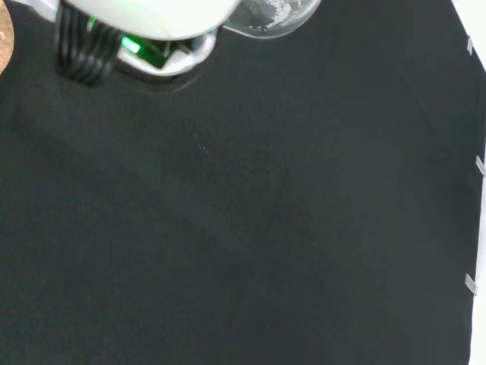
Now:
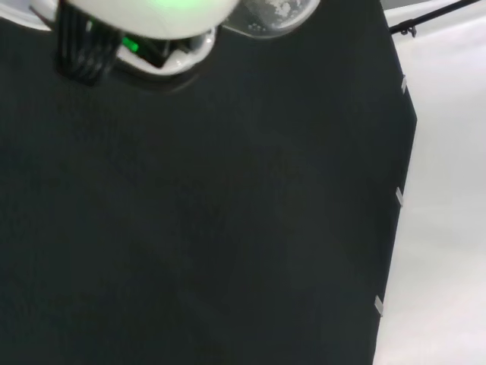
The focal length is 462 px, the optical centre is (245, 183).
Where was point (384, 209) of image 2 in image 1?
[464, 180]
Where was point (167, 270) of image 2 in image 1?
[234, 261]
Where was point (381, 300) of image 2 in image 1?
[472, 279]
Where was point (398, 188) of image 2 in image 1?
[477, 157]
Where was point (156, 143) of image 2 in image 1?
[207, 134]
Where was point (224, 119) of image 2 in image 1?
[274, 103]
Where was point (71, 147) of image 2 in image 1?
[124, 146]
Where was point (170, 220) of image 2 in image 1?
[231, 211]
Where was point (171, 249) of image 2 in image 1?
[236, 240]
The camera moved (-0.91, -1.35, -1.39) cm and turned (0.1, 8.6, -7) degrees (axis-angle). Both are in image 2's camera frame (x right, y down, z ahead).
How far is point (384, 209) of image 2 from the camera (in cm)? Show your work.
Same point in image 1: (464, 180)
Lens distortion: small
Corrected for the turn = (464, 180) rotated by (-0.1, -8.6, 7) degrees = (383, 202)
Parallax in y = 202 − 209 = -7 px, too small to triangulate
Depth ≈ 90.8 cm
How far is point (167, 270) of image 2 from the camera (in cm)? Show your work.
Same point in image 1: (234, 261)
Lens distortion: small
Corrected for the turn = (234, 261) rotated by (-0.1, -8.6, 7) degrees = (154, 257)
Parallax in x = 154 − 167 = -13 px
Pixels from centre = 154 − 245 = -91 px
Depth = (focal length × move right − pixels from centre × move ahead) ÷ parallax = (462 × (-0.91) − (-91) × (-1.39)) ÷ (-13) = (-420.42 − 126.49) ÷ (-13) = -546.91 ÷ (-13) = 42.1 cm
